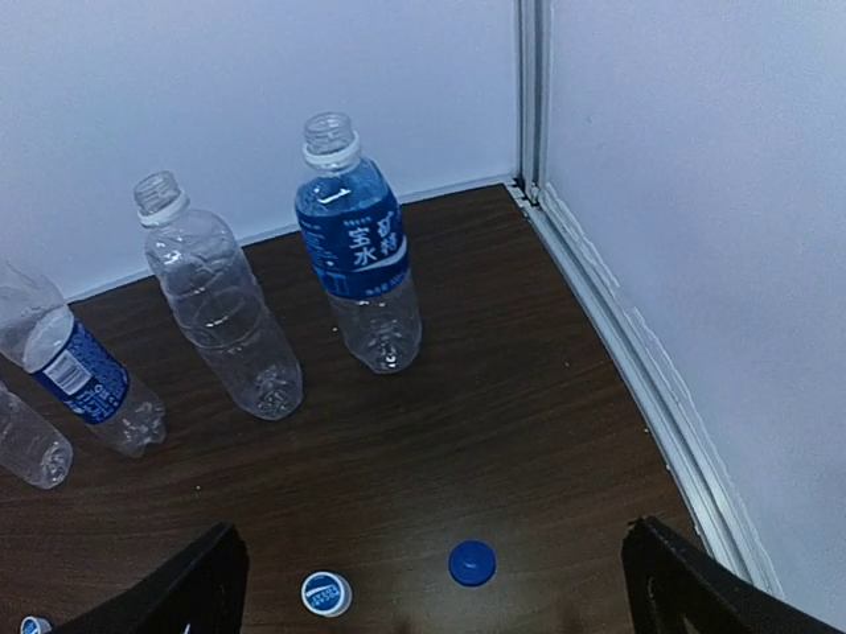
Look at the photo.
Prompt: Which would turn out longer in real life, the cap at column 471, row 558 or the bottle at column 348, row 208?
Response: The bottle.

Prompt: In camera terms, the target is the cap at column 471, row 558: what left/right, up/down and forward/back move should the bottle at column 348, row 208 make to get there?
Response: Right 71 millimetres, then down 212 millimetres, then forward 10 millimetres.

